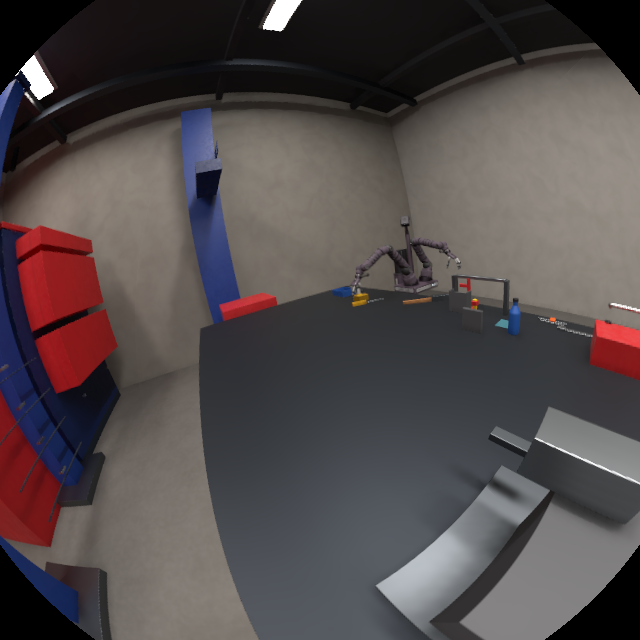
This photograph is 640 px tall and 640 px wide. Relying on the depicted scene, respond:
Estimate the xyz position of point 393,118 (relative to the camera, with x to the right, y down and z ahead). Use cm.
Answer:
(191.6, -525.4, 434.3)

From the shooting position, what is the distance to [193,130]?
243.3cm

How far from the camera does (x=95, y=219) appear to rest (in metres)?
2.322

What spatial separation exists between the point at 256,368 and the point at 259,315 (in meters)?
1.248

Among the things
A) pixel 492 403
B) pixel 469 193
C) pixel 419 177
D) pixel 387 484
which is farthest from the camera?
pixel 419 177

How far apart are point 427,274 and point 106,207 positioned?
485.7 cm

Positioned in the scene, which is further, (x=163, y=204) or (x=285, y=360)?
(x=163, y=204)

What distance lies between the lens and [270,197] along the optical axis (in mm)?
3701

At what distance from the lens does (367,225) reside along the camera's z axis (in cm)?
474.4

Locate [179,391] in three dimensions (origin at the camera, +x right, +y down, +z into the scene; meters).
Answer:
(-1.950, 0.992, 2.766)

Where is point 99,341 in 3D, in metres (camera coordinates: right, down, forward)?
(-2.747, 0.268, 2.014)

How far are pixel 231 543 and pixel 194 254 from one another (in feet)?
12.541

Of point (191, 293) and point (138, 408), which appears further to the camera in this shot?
point (191, 293)

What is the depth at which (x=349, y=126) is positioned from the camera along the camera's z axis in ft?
13.309

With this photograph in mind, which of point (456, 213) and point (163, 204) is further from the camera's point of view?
point (456, 213)

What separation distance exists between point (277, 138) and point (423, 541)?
16.770 feet

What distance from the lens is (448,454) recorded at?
0.500 metres

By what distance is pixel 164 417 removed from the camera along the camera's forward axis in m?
2.191

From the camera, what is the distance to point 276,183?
3689 mm

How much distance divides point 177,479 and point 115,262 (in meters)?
3.331

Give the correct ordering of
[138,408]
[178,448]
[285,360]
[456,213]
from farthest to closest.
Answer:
[456,213]
[138,408]
[178,448]
[285,360]

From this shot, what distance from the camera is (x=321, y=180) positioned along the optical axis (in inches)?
159.96

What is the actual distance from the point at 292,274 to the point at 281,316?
7.004ft
